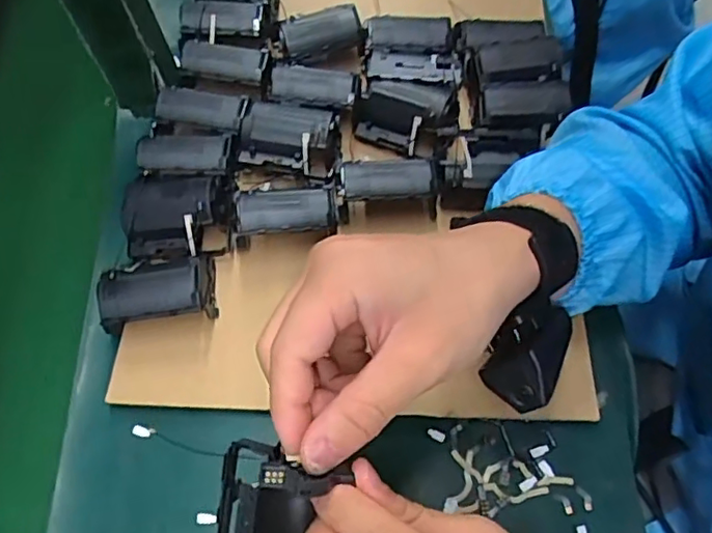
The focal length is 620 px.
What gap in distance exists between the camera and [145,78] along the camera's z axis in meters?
0.454

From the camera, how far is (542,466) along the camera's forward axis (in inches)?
14.47

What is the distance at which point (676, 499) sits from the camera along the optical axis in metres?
0.463

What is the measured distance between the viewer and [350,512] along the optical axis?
24.3cm

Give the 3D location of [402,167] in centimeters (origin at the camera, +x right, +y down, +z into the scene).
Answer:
(3.1, -6.7, 41.5)

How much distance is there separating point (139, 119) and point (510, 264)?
0.334 meters

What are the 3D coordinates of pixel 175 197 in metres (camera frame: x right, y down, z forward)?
(-0.119, -0.046, 0.409)

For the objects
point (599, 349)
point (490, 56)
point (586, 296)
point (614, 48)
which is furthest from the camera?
point (614, 48)

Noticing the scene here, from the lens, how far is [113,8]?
0.412 meters

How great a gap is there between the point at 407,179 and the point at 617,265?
0.143m

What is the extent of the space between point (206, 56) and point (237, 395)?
0.826 feet

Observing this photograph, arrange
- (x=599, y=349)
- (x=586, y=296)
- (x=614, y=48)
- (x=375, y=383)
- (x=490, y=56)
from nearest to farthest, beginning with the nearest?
(x=375, y=383), (x=586, y=296), (x=599, y=349), (x=490, y=56), (x=614, y=48)

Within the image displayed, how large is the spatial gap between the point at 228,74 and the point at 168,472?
28.2 cm

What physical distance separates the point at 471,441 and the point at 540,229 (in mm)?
145

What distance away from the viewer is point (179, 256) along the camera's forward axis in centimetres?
42.3

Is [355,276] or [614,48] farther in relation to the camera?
[614,48]

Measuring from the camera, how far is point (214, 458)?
1.229 feet

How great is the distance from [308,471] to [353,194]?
0.680ft

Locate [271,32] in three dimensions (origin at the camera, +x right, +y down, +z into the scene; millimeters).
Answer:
(-69, -191, 505)

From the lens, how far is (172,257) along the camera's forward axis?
1.389ft

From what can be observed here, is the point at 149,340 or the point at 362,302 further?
the point at 149,340

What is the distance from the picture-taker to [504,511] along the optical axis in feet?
1.173

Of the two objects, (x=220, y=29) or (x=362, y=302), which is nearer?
(x=362, y=302)
